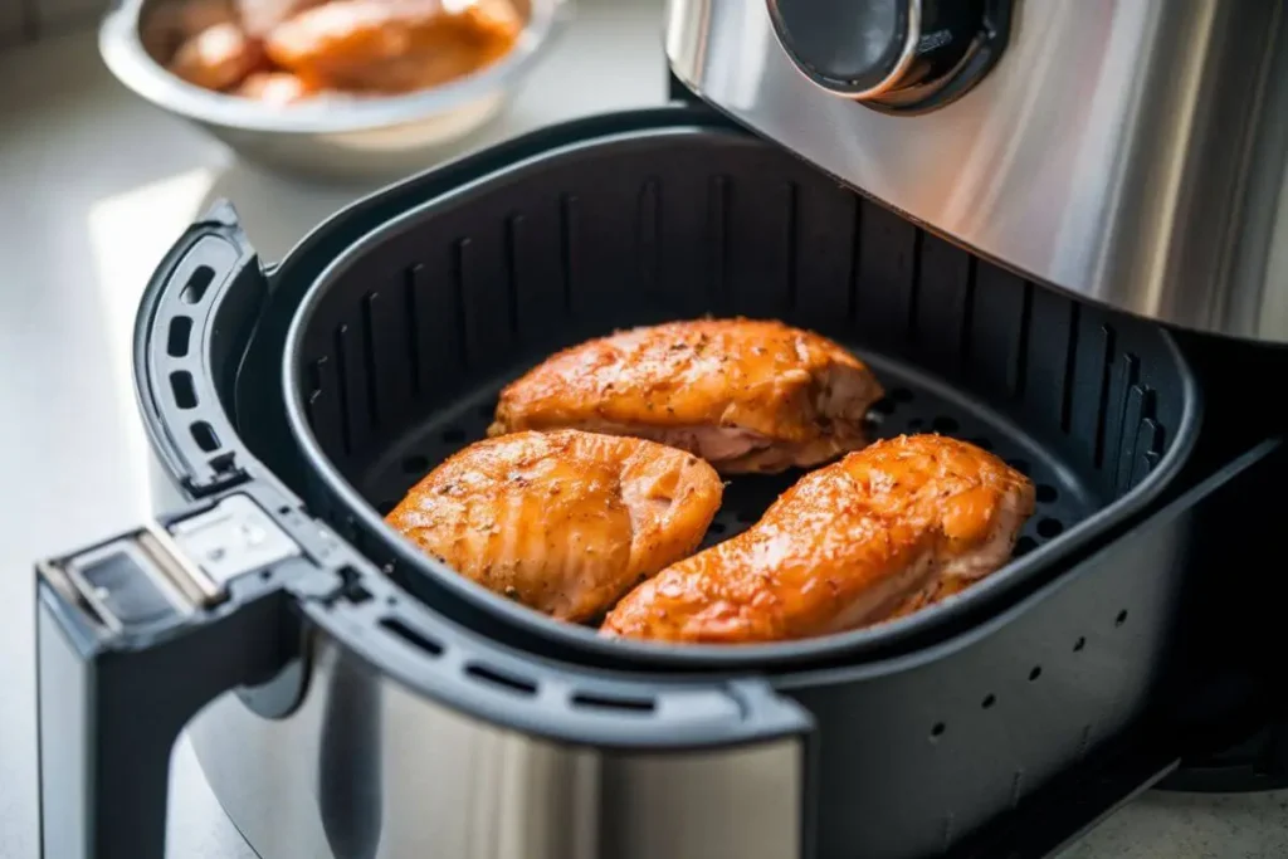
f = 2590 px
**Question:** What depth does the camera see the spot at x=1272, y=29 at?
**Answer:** around 69.6 cm

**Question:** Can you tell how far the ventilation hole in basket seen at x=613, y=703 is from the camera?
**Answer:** around 64.1 cm

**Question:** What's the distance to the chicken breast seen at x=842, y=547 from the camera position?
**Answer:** around 78.1 cm

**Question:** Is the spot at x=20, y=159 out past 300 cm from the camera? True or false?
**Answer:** false

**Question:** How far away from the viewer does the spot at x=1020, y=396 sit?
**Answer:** around 88.5 cm

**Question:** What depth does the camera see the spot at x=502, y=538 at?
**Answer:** around 80.3 cm

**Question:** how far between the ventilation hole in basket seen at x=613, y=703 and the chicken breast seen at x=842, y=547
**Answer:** around 15.9 cm

